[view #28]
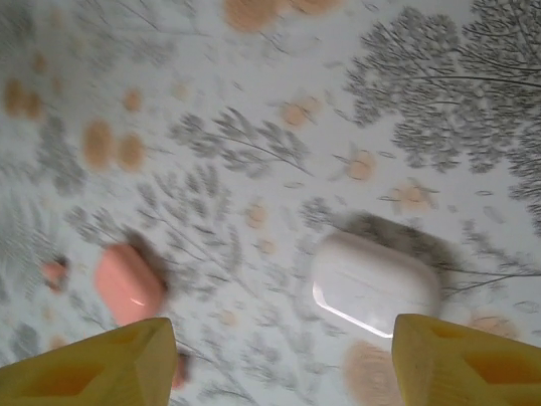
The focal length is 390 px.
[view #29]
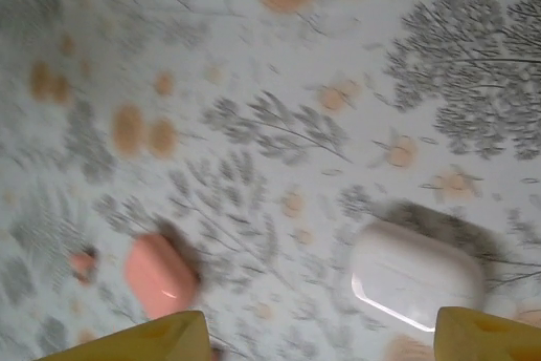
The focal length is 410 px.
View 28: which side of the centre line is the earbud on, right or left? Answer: Left.
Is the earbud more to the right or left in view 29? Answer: Left.
